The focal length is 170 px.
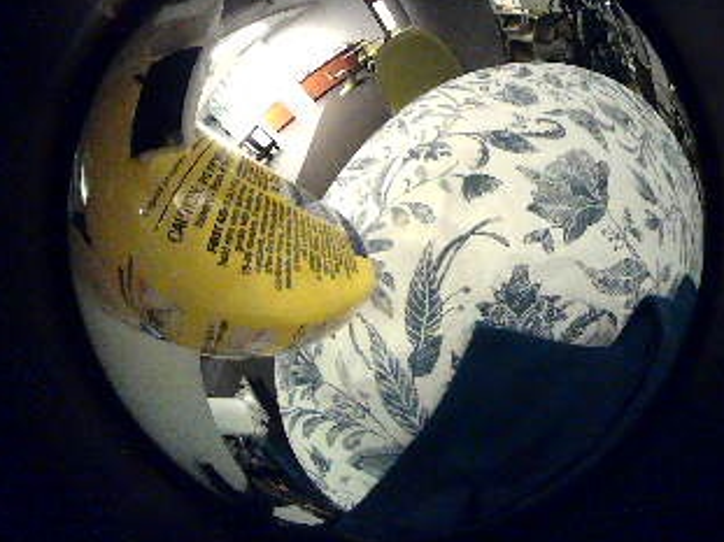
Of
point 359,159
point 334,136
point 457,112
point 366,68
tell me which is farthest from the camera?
point 366,68

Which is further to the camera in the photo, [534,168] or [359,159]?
[359,159]

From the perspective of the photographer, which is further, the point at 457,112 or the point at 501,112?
the point at 457,112

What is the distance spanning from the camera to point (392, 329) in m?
0.152

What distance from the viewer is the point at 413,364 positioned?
0.442ft

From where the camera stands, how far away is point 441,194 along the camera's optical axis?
14.8 centimetres

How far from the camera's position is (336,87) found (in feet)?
9.535

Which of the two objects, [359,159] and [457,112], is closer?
[457,112]

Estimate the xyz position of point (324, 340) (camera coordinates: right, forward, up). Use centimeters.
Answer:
(-4.0, 18.7, -7.5)

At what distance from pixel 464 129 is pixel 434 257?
168 millimetres

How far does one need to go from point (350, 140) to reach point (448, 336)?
2236mm

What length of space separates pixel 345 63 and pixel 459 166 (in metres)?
5.238

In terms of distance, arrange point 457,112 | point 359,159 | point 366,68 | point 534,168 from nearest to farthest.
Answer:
point 534,168
point 457,112
point 359,159
point 366,68

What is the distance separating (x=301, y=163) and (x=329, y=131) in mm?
678

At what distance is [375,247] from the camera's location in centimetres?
17.9

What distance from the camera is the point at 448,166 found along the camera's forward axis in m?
0.148

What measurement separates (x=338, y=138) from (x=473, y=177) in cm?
242.3

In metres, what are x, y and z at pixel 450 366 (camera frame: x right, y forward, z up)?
(0.062, 0.119, -0.076)

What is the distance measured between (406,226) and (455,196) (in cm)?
5.6

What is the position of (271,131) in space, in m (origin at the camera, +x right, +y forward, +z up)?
(-2.443, 3.242, 3.249)

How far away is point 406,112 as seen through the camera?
8.12 inches

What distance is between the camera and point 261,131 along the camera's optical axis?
2.956m

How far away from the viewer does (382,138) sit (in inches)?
8.62
